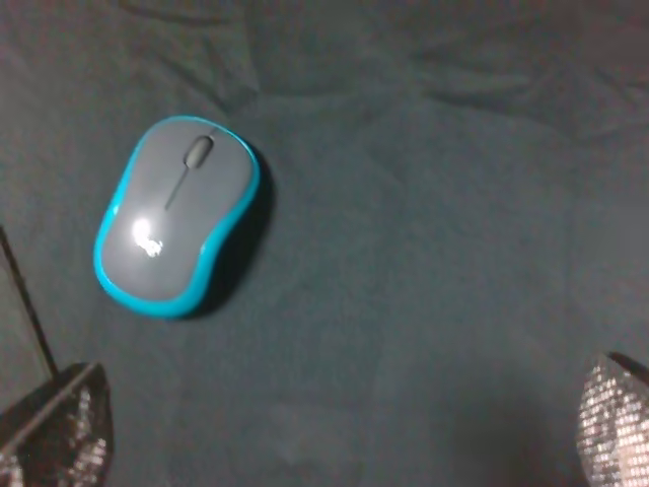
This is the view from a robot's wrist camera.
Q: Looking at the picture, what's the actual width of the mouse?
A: 2.2 inches
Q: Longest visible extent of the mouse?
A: 3.9 inches
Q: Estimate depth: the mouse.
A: 11.2 inches
